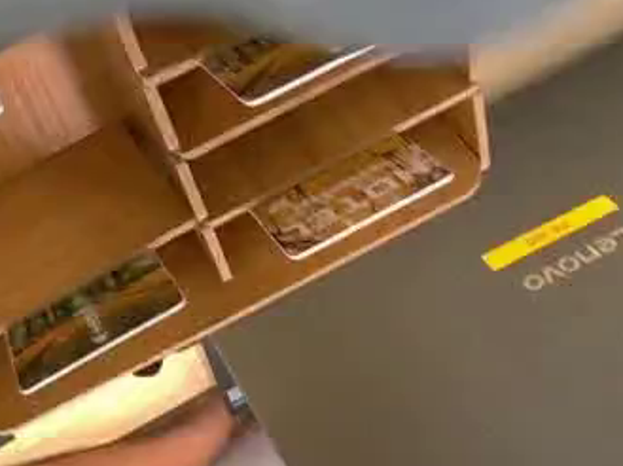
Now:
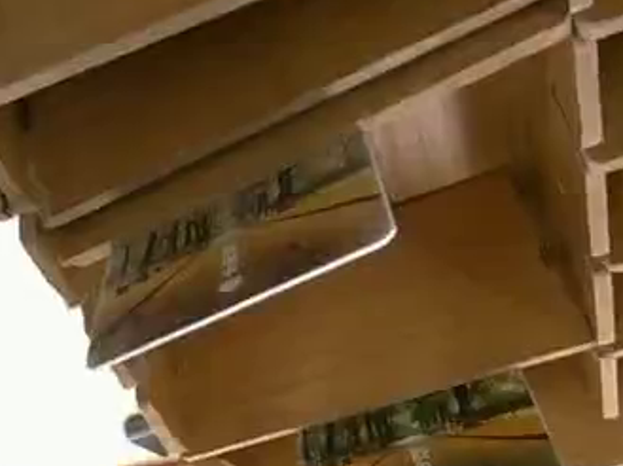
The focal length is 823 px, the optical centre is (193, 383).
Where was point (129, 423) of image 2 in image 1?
out of view
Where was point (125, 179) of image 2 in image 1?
out of view
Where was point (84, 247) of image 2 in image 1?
out of view
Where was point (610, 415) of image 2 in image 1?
[226, 277]
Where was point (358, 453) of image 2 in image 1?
[49, 329]
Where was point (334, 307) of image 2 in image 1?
[14, 237]
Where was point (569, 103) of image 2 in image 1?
[121, 45]
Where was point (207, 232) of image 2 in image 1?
out of view
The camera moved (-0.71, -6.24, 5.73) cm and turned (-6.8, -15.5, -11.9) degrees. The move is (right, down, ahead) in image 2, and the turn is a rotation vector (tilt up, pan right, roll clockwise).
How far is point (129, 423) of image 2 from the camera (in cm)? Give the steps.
Same point in image 1: out of view, so can't triangulate
Estimated depth ≈ 49.8 cm
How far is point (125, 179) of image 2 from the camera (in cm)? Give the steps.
Same point in image 1: out of view, so can't triangulate
Estimated depth ≈ 15.3 cm
